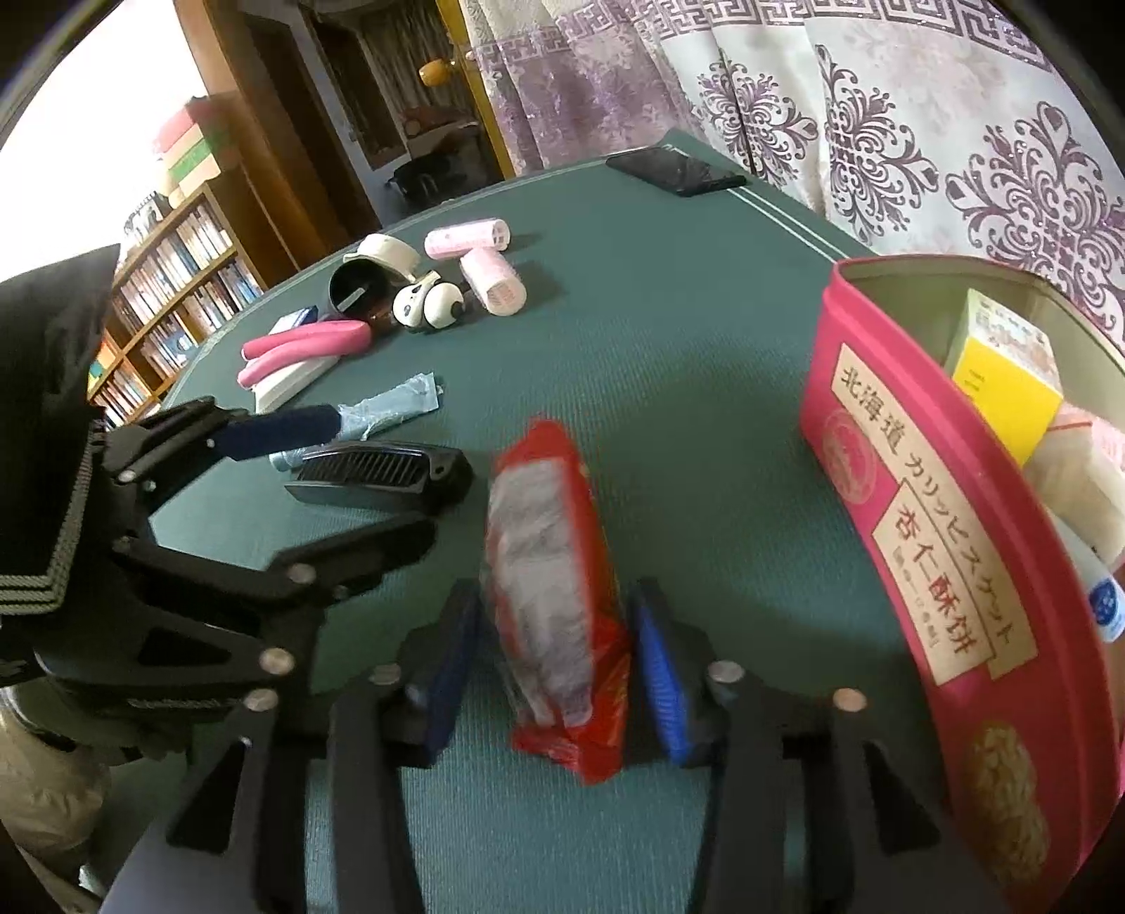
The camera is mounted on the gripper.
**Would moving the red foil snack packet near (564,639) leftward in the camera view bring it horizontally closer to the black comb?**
yes

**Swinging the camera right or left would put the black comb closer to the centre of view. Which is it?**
left

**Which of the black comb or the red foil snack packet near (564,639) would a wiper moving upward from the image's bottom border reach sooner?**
the red foil snack packet

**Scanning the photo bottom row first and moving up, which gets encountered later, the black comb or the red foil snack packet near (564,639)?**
the black comb

